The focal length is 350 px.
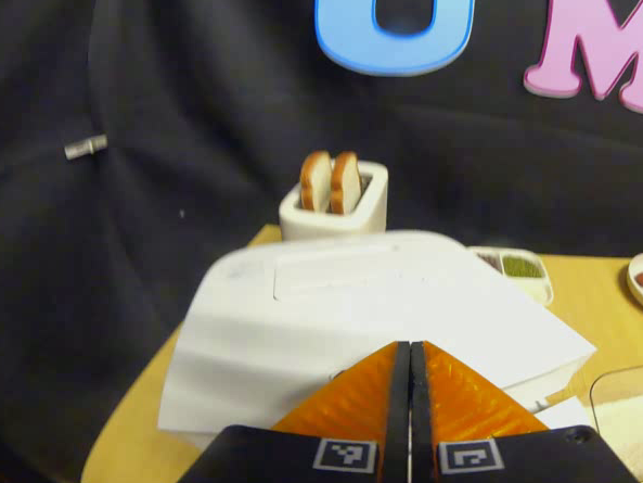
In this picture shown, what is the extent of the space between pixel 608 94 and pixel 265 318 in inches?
25.75

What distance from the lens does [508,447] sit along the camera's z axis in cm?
6.4

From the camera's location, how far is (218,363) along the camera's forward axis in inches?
7.86

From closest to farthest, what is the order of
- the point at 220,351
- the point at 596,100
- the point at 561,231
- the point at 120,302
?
the point at 220,351 → the point at 596,100 → the point at 561,231 → the point at 120,302

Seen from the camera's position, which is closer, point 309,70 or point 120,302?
point 309,70

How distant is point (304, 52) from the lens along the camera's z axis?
0.523 meters

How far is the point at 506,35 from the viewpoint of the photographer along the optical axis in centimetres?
40.9

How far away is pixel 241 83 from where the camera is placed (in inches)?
22.69

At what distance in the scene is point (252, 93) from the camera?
58.5 cm

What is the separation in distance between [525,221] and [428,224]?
193 millimetres

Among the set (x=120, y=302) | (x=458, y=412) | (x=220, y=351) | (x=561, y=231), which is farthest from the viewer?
(x=120, y=302)

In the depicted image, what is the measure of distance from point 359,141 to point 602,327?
21.45 inches

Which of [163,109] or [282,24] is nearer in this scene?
[282,24]

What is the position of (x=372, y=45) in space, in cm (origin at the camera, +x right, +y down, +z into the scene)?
(6.8, -36.8, 48.6)

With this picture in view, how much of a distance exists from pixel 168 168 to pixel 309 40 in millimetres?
424

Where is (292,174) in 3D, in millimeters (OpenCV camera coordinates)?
(-60, -145, 661)

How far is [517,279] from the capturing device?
1.601 feet

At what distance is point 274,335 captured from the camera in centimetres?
21.7

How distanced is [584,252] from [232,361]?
2.309ft

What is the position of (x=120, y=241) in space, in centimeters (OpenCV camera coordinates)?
(-50.4, 1.8, 75.8)

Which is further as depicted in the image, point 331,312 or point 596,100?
point 596,100

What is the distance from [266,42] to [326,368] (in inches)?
23.50

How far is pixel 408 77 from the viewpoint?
1.652 ft
